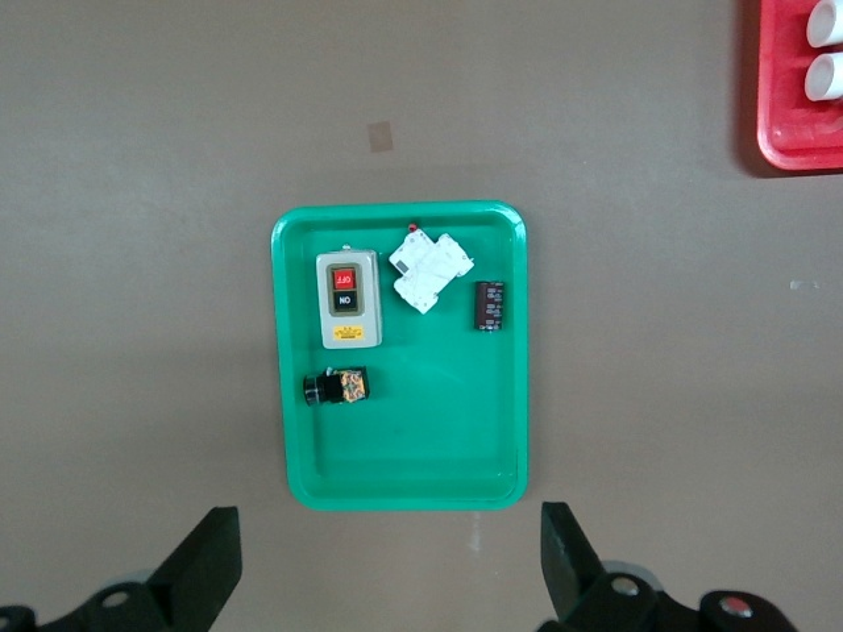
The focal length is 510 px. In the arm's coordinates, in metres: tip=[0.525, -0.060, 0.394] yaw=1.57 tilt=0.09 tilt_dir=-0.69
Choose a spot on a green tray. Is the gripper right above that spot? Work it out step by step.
Green tray: at (395, 474)
Where the gripper would land: (436, 321)
Offset right in the image ≈ -0.050 m
Offset up in the image ≈ -0.177 m
Image right, in the arm's axes = (cos(yaw), sin(yaw)) = (cos(1.57), sin(1.57)) = (0.001, 1.000)
Image up, in the arm's axes = (-sin(yaw), cos(yaw)) = (-1.000, 0.001)
Move = offset right · image right + offset up · image up = -0.050 · (0.001, 1.000) + (-0.177) · (-1.000, 0.001) = (0.177, -0.050) m
New position = tip + move = (0.525, -0.060) + (0.177, -0.050) = (0.702, -0.110) m
Distance to move = √(0.177² + (-0.050)²) = 0.184 m
Lined up (within 0.02 m)? 0.184 ≥ 0.02, so no
